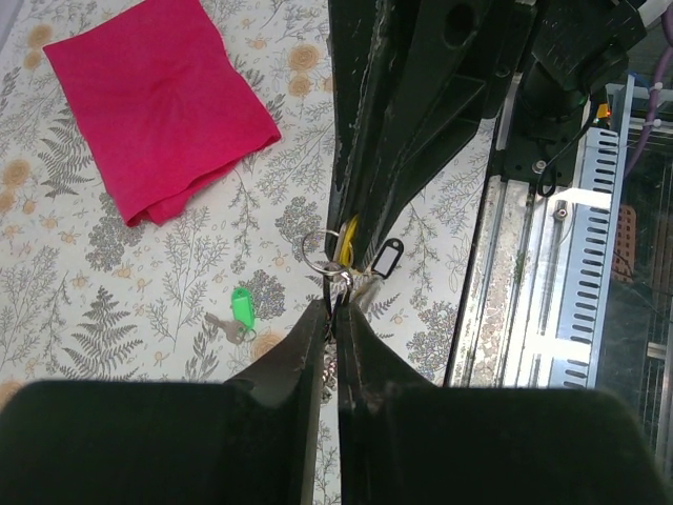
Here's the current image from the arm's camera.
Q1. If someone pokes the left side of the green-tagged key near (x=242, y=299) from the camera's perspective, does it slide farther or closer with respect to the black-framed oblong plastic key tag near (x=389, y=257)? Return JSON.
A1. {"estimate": "closer"}

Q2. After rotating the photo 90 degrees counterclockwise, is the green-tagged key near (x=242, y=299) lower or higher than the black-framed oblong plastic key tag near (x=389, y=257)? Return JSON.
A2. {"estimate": "lower"}

